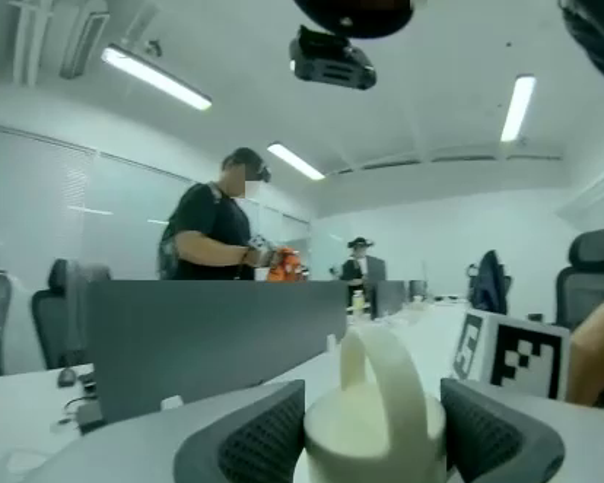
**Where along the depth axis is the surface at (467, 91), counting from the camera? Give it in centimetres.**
about 202.7 centimetres

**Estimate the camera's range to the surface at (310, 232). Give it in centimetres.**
about 459.5 centimetres

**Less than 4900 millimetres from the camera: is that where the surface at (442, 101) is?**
yes

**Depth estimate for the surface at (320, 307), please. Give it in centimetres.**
about 70.4 centimetres

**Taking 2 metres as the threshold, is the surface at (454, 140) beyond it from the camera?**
yes

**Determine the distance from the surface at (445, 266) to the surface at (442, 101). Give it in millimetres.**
about 2507 millimetres

